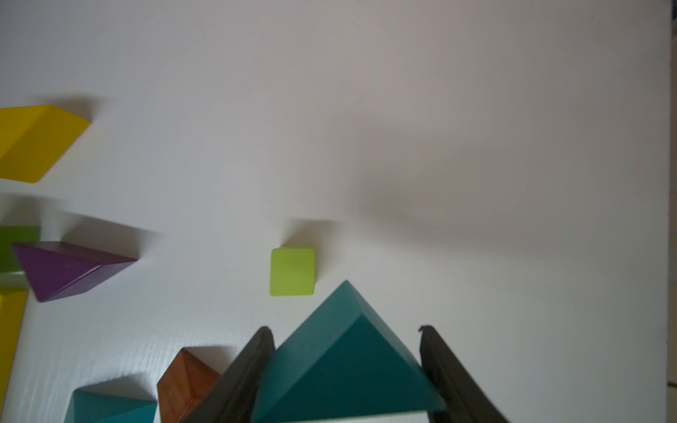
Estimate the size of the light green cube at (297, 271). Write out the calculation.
Real span ≈ 3.1 cm
Opposite edges: (270, 271), (315, 271)
Span in the image = 315 − 270 = 45 px
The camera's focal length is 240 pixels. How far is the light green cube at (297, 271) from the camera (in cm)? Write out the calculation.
Distance = focal length × real span / span in the image = 240 × 3.1 / 45 = 16.5 cm
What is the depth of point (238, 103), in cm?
20.6
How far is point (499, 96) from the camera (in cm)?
23.8
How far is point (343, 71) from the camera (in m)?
0.22
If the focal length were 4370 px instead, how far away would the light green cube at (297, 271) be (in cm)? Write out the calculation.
Distance = focal length × real span / span in the image = 4370 × 3.1 / 45 = 301.0 cm
